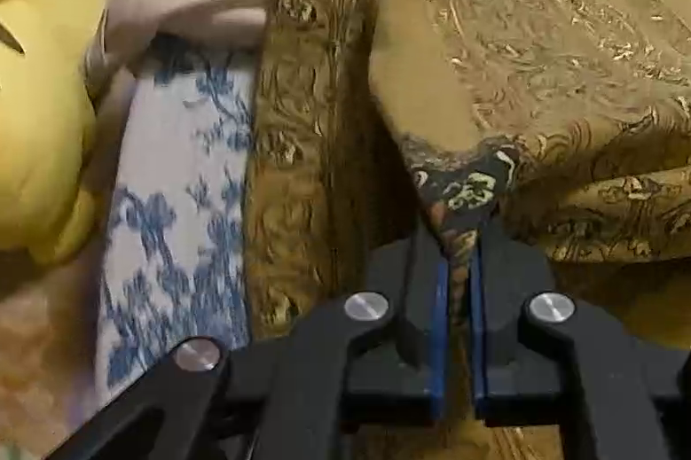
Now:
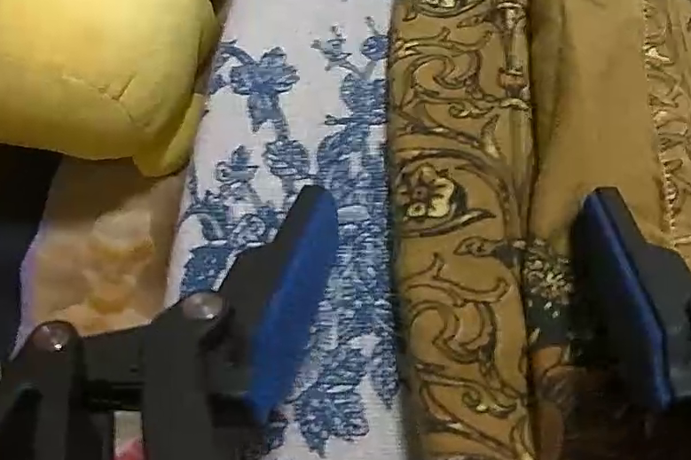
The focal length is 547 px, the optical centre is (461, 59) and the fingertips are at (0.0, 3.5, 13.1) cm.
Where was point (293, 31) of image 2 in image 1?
[170, 178]
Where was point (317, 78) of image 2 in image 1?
[190, 218]
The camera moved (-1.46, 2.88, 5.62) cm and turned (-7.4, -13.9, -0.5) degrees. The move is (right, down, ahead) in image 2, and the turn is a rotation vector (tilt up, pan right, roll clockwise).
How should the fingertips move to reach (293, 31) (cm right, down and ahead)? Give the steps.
In image 1: (170, 178)
Lens distortion: too large to triangulate
Depth ≈ 16.2 cm
Right of the camera ≈ -5.2 cm
Down from the camera ≈ -0.8 cm
Offset = (right, down, depth) - fingertips = (-5.2, -0.8, 16.2) - (0.0, 3.5, 13.1) = (-5.2, -4.3, 3.1) cm
Between the fingers? no
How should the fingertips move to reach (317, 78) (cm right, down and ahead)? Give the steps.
In image 1: (190, 218)
Lens distortion: too large to triangulate
Depth ≈ 15.1 cm
Right of the camera = (x - centre x) · depth / focal length = (317 - 461) · 15.1 / 547 = -4.0 cm
Down from the camera = (y - centre y) · depth / focal length = (78 - 59) · 15.1 / 547 = 0.5 cm
Offset = (right, down, depth) - fingertips = (-4.0, 0.5, 15.1) - (0.0, 3.5, 13.1) = (-4.0, -3.0, 2.0) cm
Between the fingers? no
